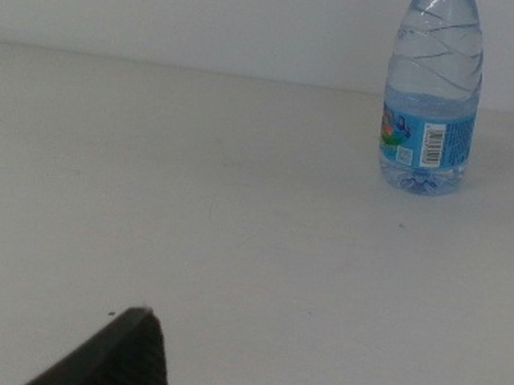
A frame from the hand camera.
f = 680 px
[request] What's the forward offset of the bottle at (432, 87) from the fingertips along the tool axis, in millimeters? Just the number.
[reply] 346
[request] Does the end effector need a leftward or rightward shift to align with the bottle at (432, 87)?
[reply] right
